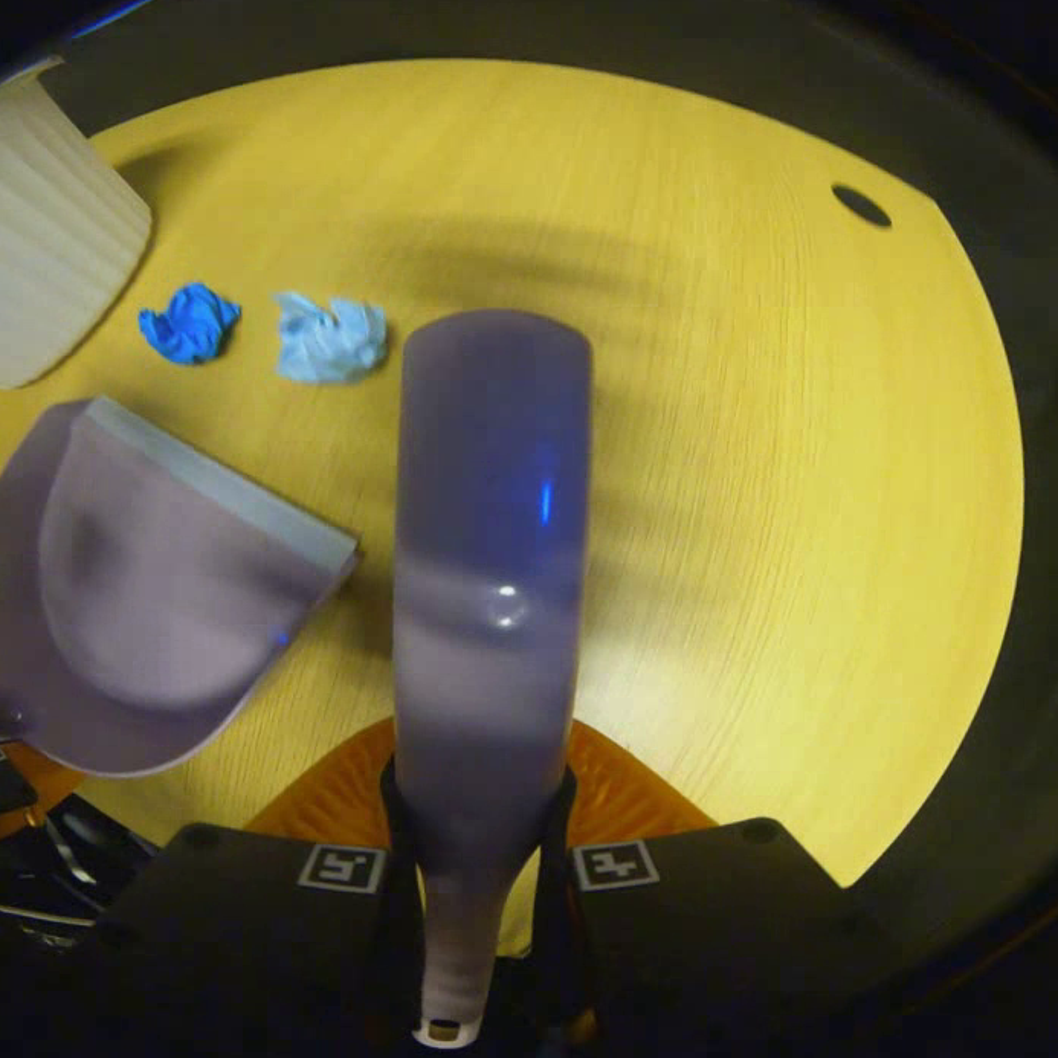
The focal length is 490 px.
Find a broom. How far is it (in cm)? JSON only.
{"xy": [490, 545], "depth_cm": 8.2}
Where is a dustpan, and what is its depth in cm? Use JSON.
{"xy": [142, 622], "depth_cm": 19.4}
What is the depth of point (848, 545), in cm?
17.7
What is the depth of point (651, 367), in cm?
18.8
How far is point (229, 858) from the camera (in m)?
0.057
